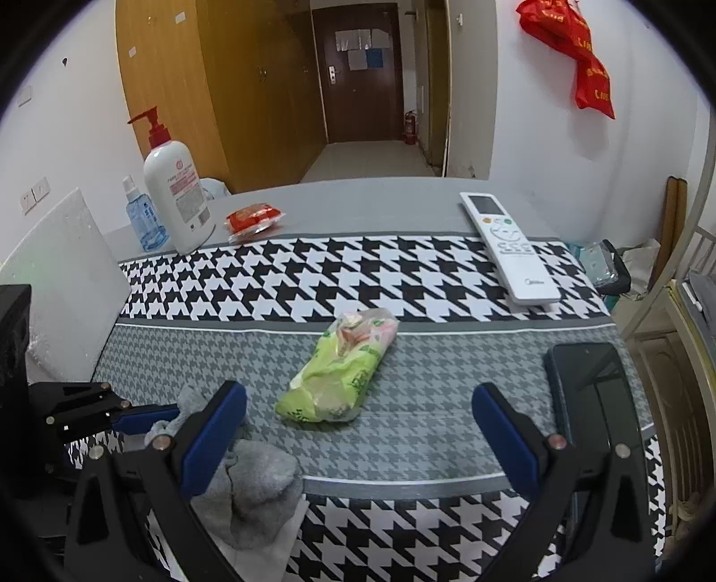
Input: Determine the additional camera distance of the small blue bottle located at (143, 220) over the white remote located at (508, 246).
Output: 75 mm
Input: Determine the additional camera distance of the red snack packet located at (252, 220) over the green plastic-wrapped packet located at (339, 376).
Output: 152 mm
Input: Determine the additional camera distance of point (271, 94) over the white pump bottle located at (177, 188).
Output: 1239 mm
Input: Determine the additional camera distance of point (320, 79) over point (271, 381).
Output: 2395 mm
Input: Seen from the camera, which is farther off, point (157, 363) or point (460, 439)?
Output: point (157, 363)
Input: How far is point (179, 350) from where the picture was taken?
Output: 201 mm
Input: From this vantage point, how far off is point (398, 401)?
Output: 162 mm
